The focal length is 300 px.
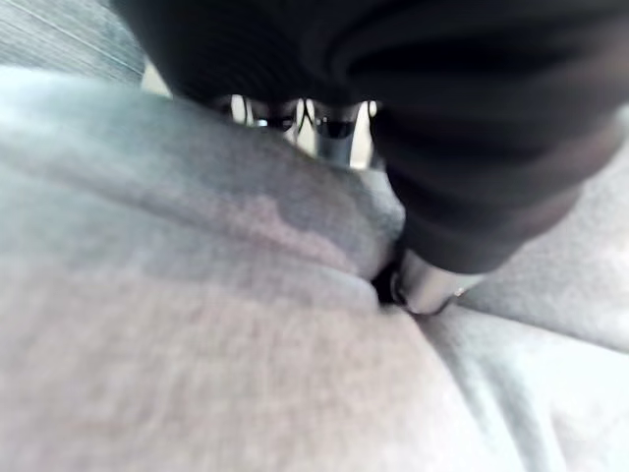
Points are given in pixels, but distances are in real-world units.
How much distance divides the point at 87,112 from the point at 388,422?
119 millimetres

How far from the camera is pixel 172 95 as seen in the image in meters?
0.095

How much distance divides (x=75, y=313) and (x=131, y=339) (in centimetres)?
1.3

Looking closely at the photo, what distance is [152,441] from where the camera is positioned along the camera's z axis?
5.8 cm

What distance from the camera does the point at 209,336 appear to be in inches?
2.60

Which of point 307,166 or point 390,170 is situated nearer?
point 390,170

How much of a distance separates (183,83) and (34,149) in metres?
0.042

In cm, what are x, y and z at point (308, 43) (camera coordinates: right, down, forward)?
(-0.3, -3.7, 5.4)

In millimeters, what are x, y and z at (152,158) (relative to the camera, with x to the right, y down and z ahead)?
(-49, -25, 85)

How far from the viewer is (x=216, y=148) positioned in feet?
0.306

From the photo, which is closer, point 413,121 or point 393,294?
point 413,121

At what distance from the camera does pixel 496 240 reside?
0.235 feet

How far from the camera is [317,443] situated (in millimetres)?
70

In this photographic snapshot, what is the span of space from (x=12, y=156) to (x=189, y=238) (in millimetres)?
48

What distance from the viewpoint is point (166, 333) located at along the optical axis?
6.6cm

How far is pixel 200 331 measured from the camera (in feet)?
0.217

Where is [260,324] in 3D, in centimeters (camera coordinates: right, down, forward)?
(-1.4, 1.8, 6.9)

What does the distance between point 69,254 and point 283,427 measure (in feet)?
0.212

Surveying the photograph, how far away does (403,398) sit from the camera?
80 mm

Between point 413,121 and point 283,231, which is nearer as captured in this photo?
point 413,121

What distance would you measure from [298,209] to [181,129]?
0.044 metres
